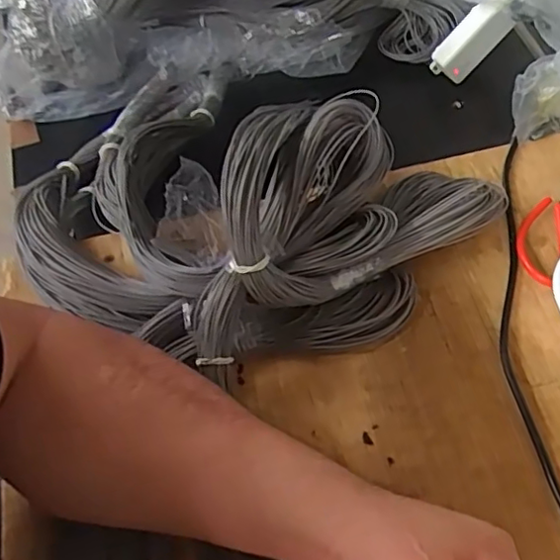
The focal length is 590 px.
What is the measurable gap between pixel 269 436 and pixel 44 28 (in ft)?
1.552

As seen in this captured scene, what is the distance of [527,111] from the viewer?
1.725 ft

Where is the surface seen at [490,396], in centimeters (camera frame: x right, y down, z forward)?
(16.1, 8.8, 43.7)

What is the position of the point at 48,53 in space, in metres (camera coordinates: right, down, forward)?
(-0.227, -0.228, 0.618)

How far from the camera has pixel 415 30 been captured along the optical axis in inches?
26.96

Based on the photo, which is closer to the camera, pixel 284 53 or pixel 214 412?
pixel 214 412

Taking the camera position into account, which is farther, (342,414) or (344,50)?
(344,50)

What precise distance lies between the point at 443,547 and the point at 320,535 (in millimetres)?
67

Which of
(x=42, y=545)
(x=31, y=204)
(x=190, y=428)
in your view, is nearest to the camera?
(x=190, y=428)

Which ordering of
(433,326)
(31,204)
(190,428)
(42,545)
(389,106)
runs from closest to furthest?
(190,428), (42,545), (433,326), (31,204), (389,106)

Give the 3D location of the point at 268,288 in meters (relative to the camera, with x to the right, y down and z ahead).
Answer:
(-0.006, 0.005, 0.429)

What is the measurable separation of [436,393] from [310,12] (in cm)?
43.0

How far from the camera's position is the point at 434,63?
643mm

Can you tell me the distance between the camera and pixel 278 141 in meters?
0.435

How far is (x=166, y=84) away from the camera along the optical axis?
0.652 m

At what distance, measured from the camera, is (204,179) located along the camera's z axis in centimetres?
39.0

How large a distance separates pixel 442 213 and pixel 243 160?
16.7 centimetres

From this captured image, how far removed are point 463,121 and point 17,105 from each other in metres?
0.482

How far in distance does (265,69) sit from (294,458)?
483mm

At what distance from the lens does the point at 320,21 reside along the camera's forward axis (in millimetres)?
633

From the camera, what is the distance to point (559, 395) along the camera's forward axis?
1.420 feet

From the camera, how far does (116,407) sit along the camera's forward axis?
0.374m
